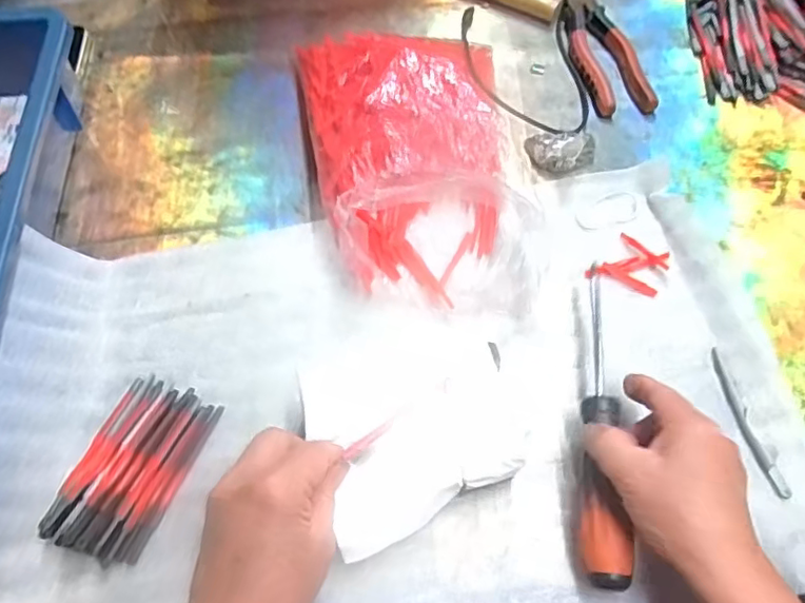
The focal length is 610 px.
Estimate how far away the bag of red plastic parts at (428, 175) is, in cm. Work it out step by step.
Opposite edges: (395, 36), (442, 306)
Physical size ≈ 21.2 cm
Size in the image = √((442 - 395)² + (306 - 36)²) = 274 px
Depth = focal length × physical size / size in the image = 610 × 21.2 / 274 = 47.2 cm
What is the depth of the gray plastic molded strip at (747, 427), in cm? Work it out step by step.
Opposite edges: (711, 357), (785, 500)
Physical size ≈ 10.6 cm
Size in the image = √((785 - 711)² + (500 - 357)²) = 161 px
Depth = focal length × physical size / size in the image = 610 × 10.6 / 161 = 40.2 cm
